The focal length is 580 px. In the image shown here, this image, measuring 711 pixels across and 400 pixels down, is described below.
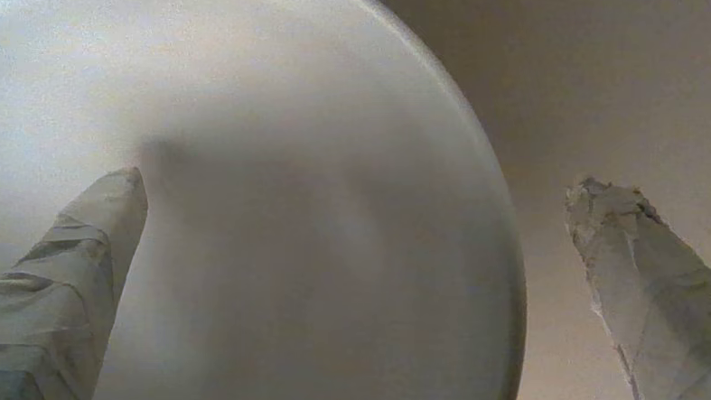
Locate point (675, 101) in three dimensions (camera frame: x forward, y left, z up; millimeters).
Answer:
(160, -84, 26)

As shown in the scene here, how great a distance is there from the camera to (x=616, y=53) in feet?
0.529

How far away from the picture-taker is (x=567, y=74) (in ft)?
0.531

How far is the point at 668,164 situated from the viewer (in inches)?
6.34

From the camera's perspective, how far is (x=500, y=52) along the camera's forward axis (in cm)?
16.2

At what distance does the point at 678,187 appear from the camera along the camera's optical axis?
0.530 ft

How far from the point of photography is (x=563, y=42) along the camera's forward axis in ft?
0.531

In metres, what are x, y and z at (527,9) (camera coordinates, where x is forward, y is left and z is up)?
(0.162, -0.046, 0.051)

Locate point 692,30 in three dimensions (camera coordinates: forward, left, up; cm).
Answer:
(16.2, -8.9, 4.5)

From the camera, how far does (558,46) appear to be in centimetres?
16.2

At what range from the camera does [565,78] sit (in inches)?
6.37

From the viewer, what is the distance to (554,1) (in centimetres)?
16.3
